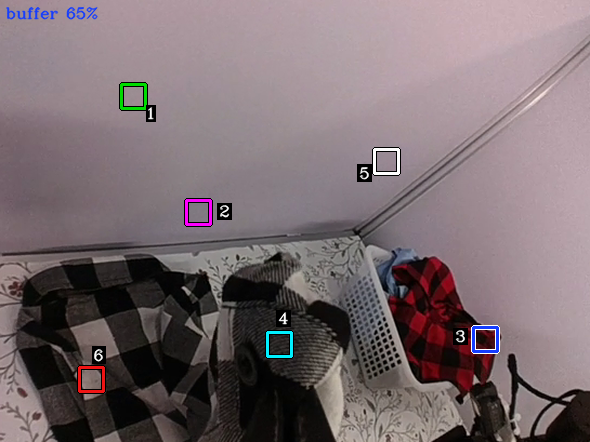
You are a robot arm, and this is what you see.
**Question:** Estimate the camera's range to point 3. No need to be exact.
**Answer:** around 64 cm

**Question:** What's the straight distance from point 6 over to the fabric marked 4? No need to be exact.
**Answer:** around 26 cm

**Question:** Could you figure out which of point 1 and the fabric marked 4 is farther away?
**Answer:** point 1

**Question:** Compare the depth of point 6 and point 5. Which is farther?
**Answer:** point 5

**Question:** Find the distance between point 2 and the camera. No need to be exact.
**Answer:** around 44 cm

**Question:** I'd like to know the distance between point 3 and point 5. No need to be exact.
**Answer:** around 41 cm

